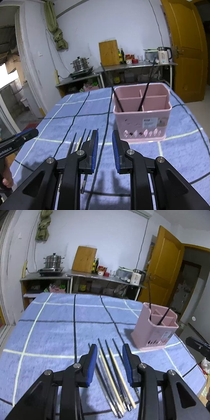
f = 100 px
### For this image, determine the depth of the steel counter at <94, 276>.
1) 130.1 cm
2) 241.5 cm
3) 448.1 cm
1) 130.1 cm

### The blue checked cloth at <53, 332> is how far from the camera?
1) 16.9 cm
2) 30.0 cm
2) 30.0 cm

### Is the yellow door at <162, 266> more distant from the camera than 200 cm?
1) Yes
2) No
2) No

